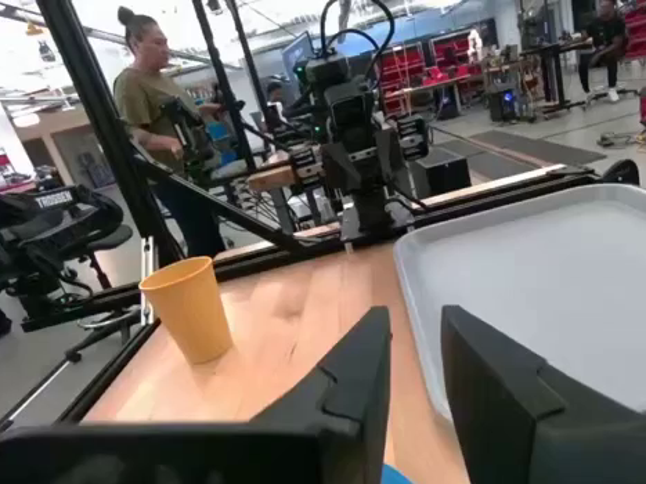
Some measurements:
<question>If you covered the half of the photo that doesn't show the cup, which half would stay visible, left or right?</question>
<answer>left</answer>
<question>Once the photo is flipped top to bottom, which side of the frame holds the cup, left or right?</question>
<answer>left</answer>
